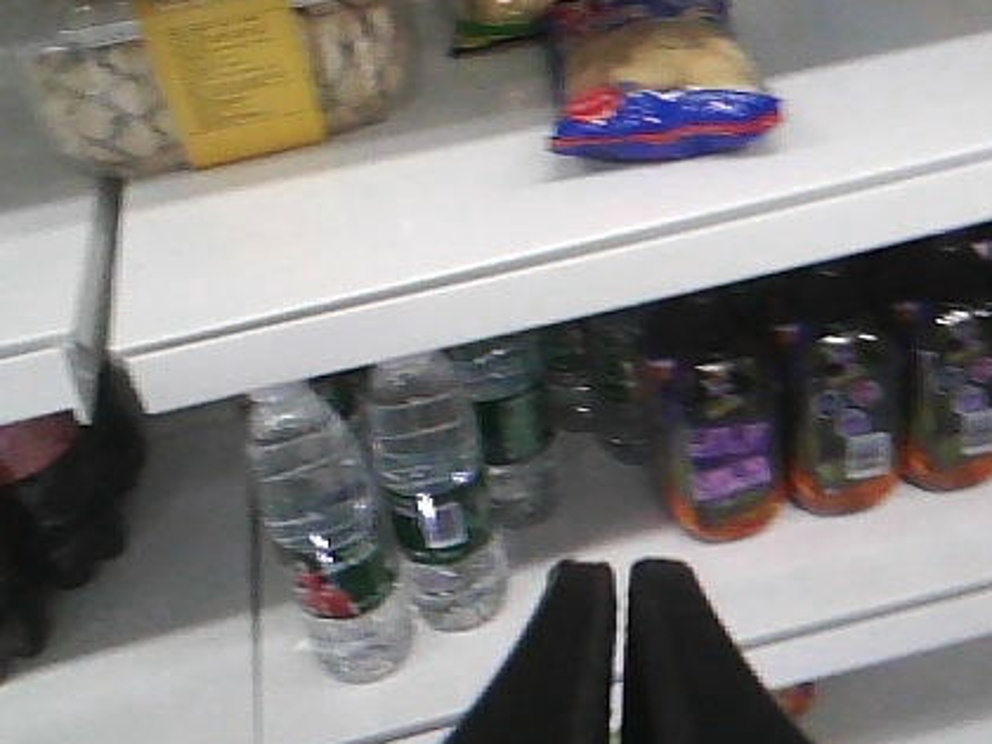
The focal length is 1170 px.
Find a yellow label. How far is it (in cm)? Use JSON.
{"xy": [223, 31], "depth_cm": 57.4}
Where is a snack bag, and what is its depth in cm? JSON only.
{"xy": [657, 79], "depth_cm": 57.1}
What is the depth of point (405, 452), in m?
0.642
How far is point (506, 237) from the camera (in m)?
0.528
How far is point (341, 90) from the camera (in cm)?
62.4
